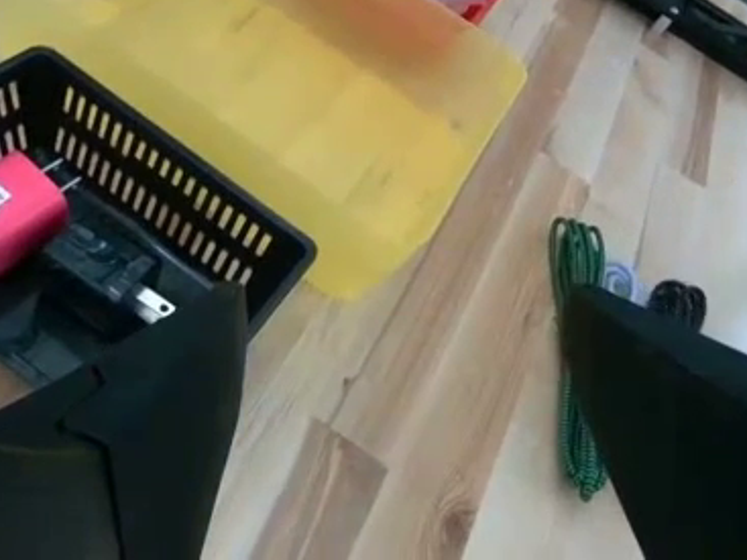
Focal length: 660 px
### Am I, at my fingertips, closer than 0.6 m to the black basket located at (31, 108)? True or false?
True

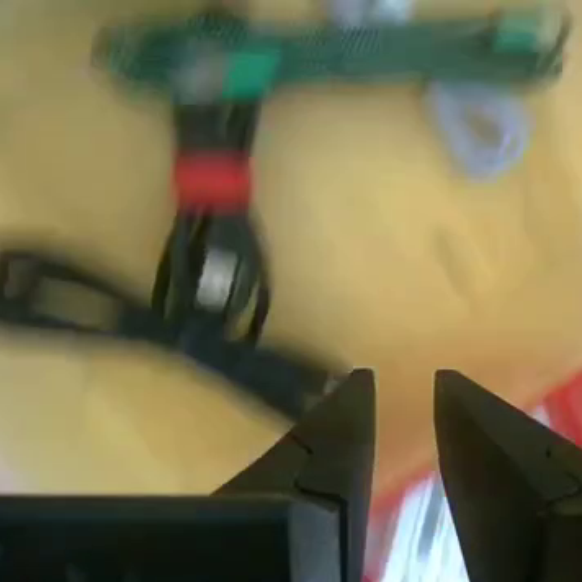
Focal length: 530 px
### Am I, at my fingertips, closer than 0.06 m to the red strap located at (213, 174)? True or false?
False

